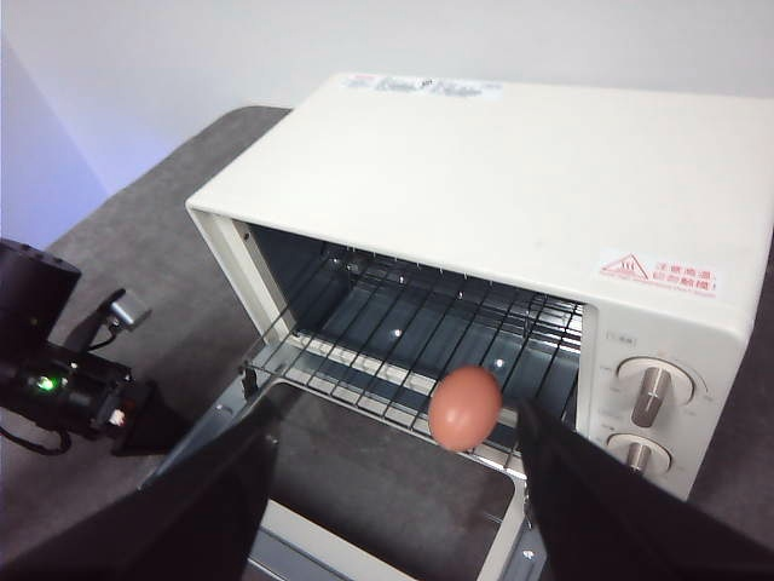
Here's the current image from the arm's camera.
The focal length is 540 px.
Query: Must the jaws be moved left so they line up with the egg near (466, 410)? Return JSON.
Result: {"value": false}
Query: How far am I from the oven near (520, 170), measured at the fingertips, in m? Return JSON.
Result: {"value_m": 0.257}
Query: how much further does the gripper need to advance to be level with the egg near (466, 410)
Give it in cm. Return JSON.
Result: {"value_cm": 18.3}
